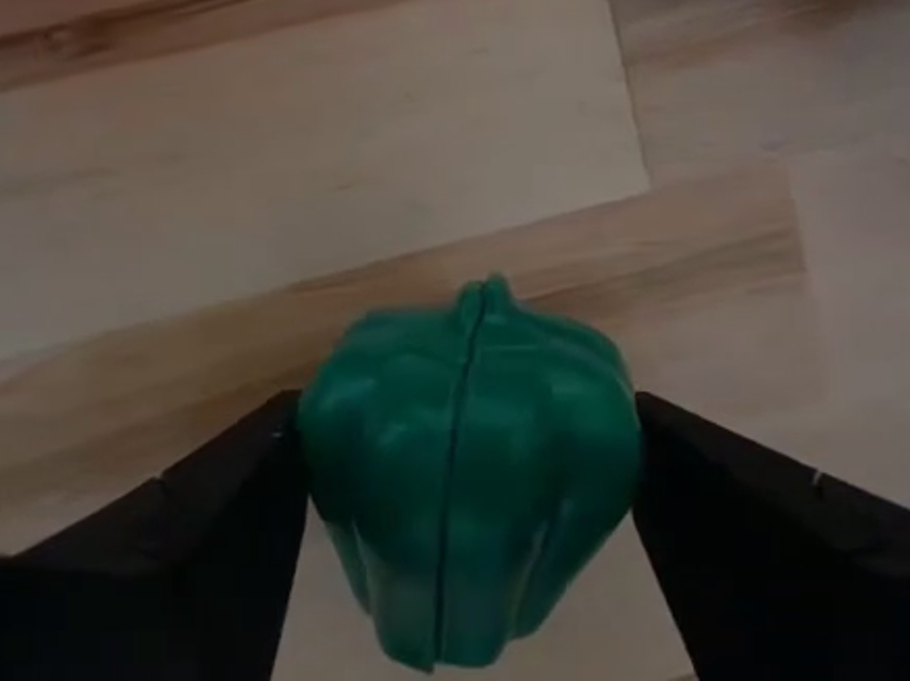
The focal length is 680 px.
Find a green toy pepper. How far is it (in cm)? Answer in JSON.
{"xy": [471, 427], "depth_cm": 8.0}
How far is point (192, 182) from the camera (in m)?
0.118
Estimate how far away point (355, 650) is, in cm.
12.8
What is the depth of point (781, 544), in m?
0.067
